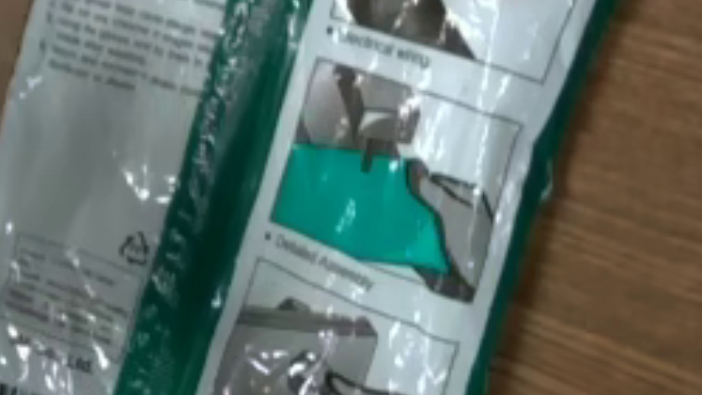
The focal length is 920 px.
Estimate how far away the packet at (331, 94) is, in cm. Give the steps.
Real size ≈ 12.7 cm
Edges: (34, 10), (552, 158)
Size in the image = √((552 − 34)² + (158 − 10)²) = 539 px
Distance = focal length × real size ÷ size in the image = 920 × 12.7 ÷ 539 = 21.7 cm
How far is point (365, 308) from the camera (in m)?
0.194
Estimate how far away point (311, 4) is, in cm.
20.0
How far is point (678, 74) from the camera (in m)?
0.187
